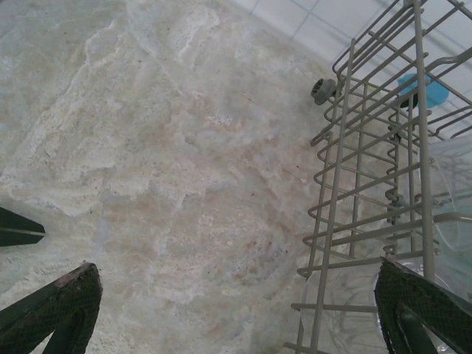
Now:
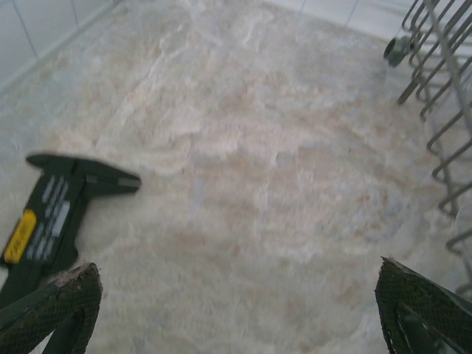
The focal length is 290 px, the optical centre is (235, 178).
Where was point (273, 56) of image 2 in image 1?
[206, 76]
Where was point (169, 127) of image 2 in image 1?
[83, 160]
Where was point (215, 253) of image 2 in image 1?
[110, 295]
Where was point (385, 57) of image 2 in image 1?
[312, 94]
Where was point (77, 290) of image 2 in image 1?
on the gripper
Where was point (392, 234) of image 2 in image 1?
[265, 278]
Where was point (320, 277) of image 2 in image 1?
[196, 316]
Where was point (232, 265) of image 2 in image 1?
[123, 307]
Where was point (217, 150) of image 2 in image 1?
[128, 189]
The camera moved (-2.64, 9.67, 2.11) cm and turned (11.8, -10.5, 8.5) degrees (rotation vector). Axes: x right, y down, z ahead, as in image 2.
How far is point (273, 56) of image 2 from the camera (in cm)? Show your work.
In image 1: (206, 76)
Lens distortion: small
With the camera's turn undone = (206, 76) rotated by (-11.8, 10.5, -8.5) degrees = (250, 141)
Shift in y = 141 - 56 = 85 px
Pixels from centre = 141 - 178 = -37 px
Depth = (focal length * move down - pixels from centre * move ahead) / shift = (290 * 9.67 - (-37) * 2.11) / 85 = (2804.3 - (-78.07)) / 85 = 2882.37 / 85 = 33.9 cm
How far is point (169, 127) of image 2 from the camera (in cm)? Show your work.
In image 1: (83, 160)
Lens distortion: small
With the camera's turn undone = (83, 160) rotated by (-11.8, 10.5, -8.5) degrees = (147, 237)
Shift in y = 237 - 127 = 110 px
Pixels from centre = 237 - 178 = 59 px
Depth = (focal length * move down - pixels from centre * move ahead) / shift = (290 * 9.67 - 59 * 2.11) / 110 = (2804.3 - 124.49) / 110 = 2679.81 / 110 = 24.4 cm
